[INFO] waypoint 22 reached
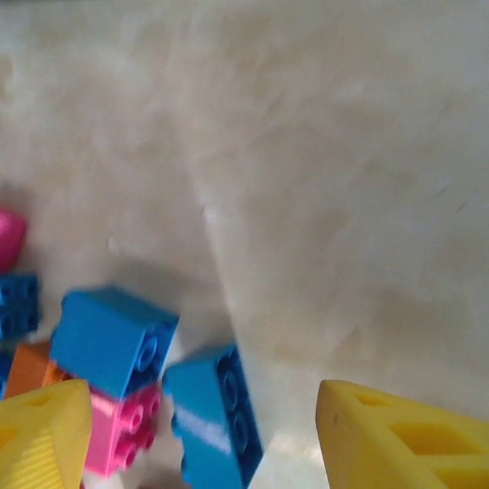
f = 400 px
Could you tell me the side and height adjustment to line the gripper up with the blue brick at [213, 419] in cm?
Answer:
right: 0.4 and down: 4.4
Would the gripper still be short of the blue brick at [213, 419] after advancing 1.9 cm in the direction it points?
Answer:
yep
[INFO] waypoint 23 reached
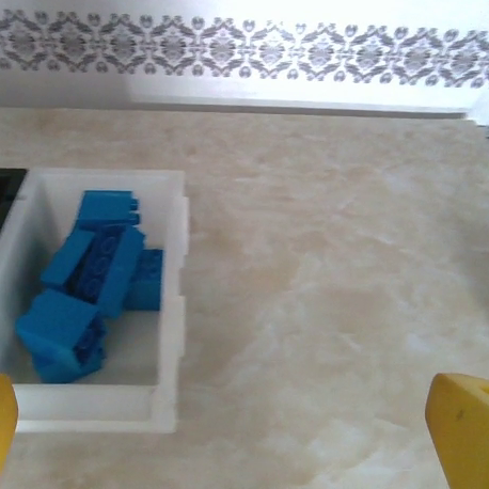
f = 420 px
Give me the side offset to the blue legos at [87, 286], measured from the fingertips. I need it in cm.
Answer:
left: 9.0
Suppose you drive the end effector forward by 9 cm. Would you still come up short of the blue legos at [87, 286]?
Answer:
yep
